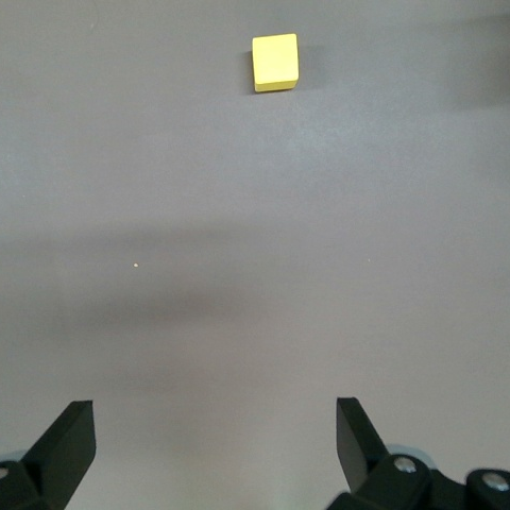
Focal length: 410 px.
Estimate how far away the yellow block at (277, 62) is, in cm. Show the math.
Actual size ≈ 5.0 cm
Edges: (253, 64), (297, 61)
Apparent size = √((297 − 253)² + (64 − 61)²) = 44 px
Distance = focal length × actual size / apparent size = 410 × 5.0 / 44 = 46.6 cm
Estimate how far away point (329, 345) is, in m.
0.569
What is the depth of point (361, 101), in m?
0.503
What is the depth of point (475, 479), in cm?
9.7
